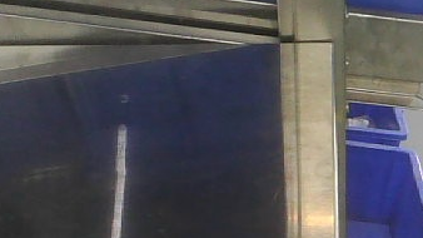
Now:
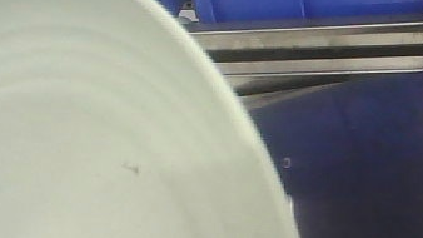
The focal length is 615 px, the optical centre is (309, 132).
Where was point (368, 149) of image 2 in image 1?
[197, 99]
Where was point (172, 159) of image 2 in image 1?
out of view
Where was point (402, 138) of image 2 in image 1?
[233, 93]
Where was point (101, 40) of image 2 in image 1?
out of view
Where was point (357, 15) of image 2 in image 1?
out of view
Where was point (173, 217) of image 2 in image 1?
out of view
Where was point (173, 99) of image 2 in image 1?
out of view
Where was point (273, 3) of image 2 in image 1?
out of view
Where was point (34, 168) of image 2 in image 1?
out of view
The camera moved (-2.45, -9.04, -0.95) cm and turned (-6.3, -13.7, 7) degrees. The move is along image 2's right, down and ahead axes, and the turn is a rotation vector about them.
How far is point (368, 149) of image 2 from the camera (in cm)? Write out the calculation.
Match in image 1: (197, 99)
Lens distortion: small
Without the rotation = (197, 99) rotated by (6.3, 13.7, -7) degrees = (337, 36)
Shift in y = 36 - 149 = -113 px
Pixels from centre = 36 - 132 = -96 px
Depth = (focal length * move down - pixels from centre * move ahead) / shift = (615 * (-9.04) - (-96) * (-0.95)) / (-113) = (-5559.6 - 91.2) / (-113) = -5650.8 / (-113) = 50.0 cm
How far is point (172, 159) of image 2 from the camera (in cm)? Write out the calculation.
Match in image 1: out of view, so can't triangulate
Estimated depth ≈ 14.2 cm
